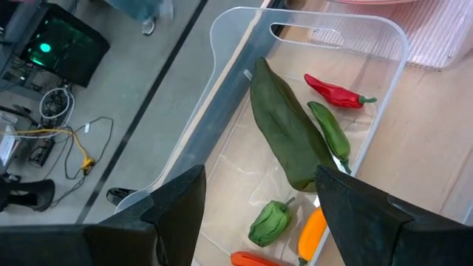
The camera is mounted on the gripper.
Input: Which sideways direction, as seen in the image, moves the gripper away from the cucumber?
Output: left
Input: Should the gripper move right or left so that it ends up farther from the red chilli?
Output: left
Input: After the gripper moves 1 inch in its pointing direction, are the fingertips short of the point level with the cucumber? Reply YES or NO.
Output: YES
